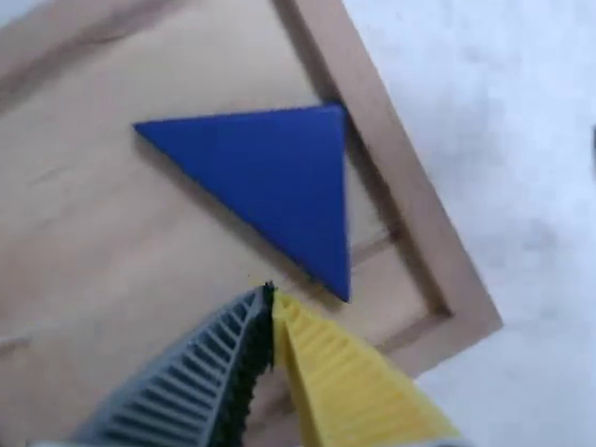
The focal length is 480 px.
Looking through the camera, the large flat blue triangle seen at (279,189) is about twelve centimetres away.
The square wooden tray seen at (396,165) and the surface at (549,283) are five centimetres apart.
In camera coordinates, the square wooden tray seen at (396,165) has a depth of twelve centimetres.
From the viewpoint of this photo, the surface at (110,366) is thirteen centimetres away.
